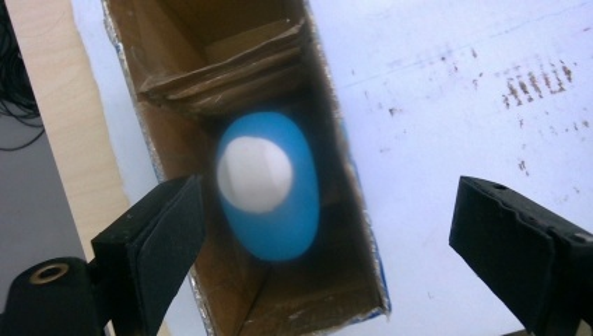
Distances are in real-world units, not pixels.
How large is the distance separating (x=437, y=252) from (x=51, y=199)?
4.151ft

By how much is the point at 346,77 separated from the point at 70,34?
0.33 metres

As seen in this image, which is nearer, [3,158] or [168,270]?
[168,270]

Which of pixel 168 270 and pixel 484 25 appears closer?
pixel 168 270

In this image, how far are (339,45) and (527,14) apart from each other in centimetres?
19.5

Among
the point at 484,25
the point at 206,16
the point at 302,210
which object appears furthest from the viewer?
the point at 484,25

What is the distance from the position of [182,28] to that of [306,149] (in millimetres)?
184

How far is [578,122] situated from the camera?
308 millimetres

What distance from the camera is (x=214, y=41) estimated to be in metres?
0.32

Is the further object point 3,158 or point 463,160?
point 3,158

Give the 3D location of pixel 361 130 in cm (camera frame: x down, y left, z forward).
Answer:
(-3.9, -6.8, 32.0)

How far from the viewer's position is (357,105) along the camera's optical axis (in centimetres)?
32.0

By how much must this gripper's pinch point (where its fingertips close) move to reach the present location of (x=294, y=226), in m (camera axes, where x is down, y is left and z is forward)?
(0.021, 0.011, 0.039)

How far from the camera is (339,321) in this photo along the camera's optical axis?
16.3 centimetres

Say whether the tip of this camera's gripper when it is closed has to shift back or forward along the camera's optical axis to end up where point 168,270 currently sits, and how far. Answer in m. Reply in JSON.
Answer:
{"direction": "back", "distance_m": 0.040}

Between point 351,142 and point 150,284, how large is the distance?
27.5cm

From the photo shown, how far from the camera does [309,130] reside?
315 millimetres

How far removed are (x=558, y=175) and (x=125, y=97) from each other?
0.47 metres

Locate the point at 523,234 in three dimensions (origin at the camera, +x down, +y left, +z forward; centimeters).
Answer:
(1.5, -5.1, 6.7)

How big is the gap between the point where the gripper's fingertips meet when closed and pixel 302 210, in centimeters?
4.1

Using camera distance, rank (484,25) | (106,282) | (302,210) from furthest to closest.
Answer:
1. (484,25)
2. (302,210)
3. (106,282)

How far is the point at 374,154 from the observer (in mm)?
319

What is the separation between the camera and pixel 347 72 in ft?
1.05

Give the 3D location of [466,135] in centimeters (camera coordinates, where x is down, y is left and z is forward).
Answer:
(-3.5, -17.7, 31.4)

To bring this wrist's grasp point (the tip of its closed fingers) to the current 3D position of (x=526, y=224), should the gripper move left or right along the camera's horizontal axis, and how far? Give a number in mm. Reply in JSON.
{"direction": "right", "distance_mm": 41}

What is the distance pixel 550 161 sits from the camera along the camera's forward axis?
1.016 feet

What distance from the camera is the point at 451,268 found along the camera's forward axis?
1.035 ft
